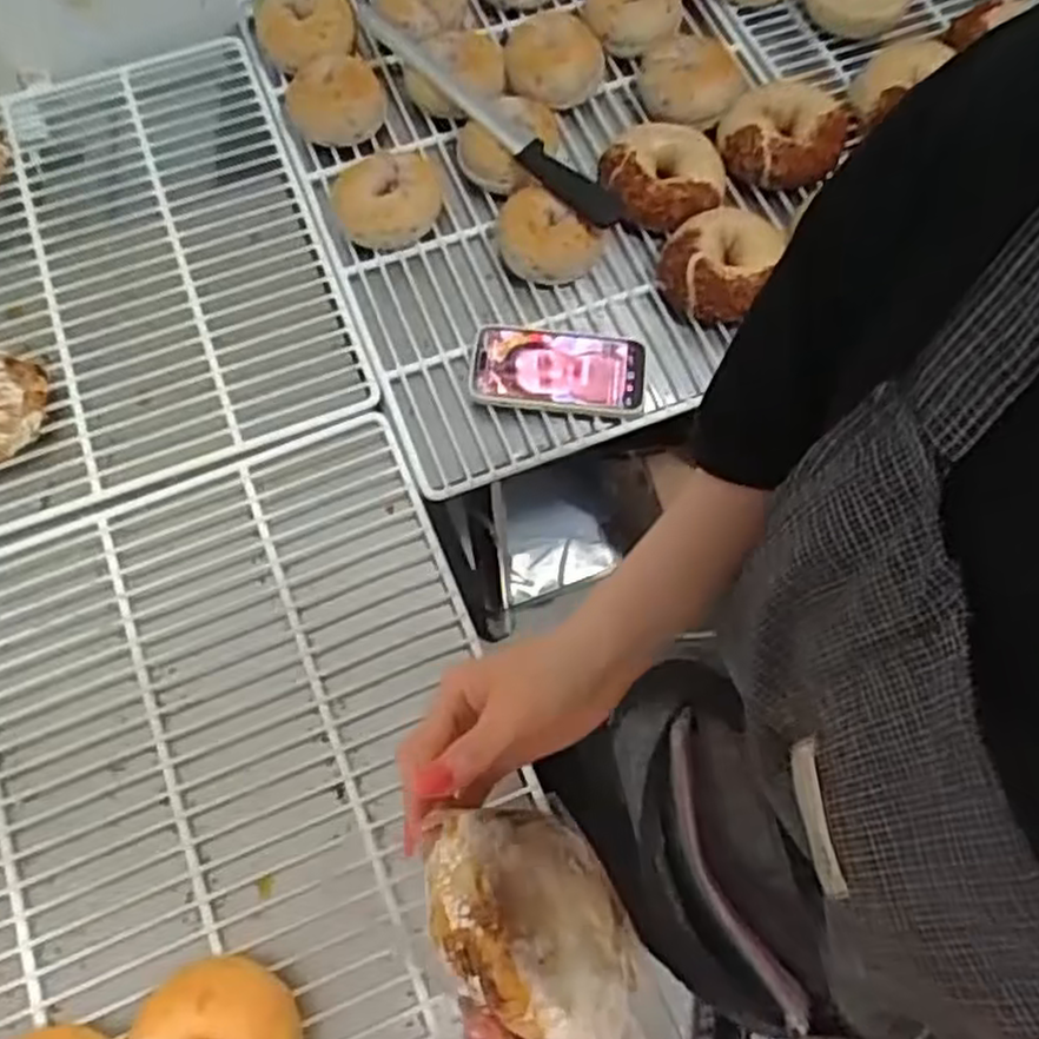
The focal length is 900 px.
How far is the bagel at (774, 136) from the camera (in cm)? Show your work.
Opposite edges: (715, 138), (847, 137)
True span across the view ≈ 11.7 cm
Span in pixels = √((847 − 715)² + (138 − 137)²) = 132 px
Depth = focal length × true span ÷ span in pixels = 900 × 11.7 ÷ 132 = 79.8 cm
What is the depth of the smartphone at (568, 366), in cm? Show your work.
Opposite edges: (471, 363), (644, 381)
True span across the view ≈ 15.1 cm
Span in pixels = √((644 − 471)² + (381 − 363)²) = 174 px
Depth = focal length × true span ÷ span in pixels = 900 × 15.1 ÷ 174 = 78.1 cm
